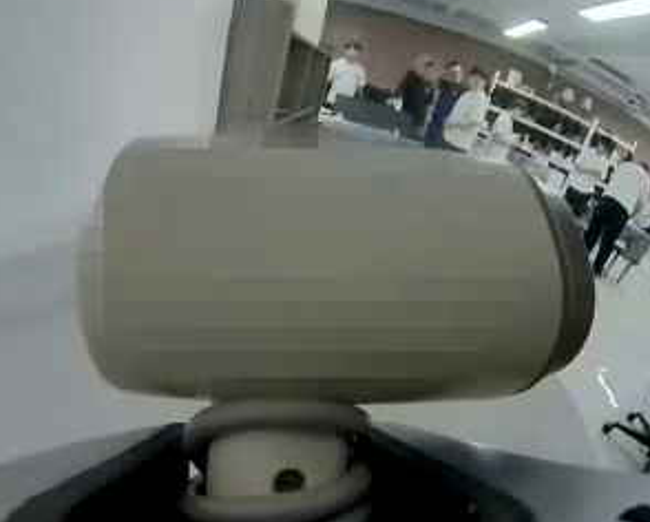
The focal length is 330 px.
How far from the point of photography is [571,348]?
73 millimetres

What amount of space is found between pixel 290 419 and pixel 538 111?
21.369 ft

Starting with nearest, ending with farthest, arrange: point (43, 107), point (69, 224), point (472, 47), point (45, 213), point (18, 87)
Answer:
point (18, 87), point (43, 107), point (45, 213), point (69, 224), point (472, 47)

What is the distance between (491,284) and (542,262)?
0.015 m

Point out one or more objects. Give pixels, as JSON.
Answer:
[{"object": "barrel", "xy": [321, 270]}]

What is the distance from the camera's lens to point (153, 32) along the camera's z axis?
40.5cm

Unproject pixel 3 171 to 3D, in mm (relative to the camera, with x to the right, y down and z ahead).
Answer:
(-318, -94, 236)

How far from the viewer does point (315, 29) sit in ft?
3.149

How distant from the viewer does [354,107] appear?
3.452 m

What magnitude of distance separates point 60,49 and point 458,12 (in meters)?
5.909

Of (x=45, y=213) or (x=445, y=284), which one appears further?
(x=45, y=213)

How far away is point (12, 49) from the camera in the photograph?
0.198 m

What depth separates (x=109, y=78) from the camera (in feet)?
1.154

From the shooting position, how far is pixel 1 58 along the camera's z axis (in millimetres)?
190

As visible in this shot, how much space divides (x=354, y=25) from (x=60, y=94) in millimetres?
5455

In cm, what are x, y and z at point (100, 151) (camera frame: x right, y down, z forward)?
(-30.5, -15.5, 38.5)

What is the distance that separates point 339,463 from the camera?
73mm

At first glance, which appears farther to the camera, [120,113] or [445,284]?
[120,113]
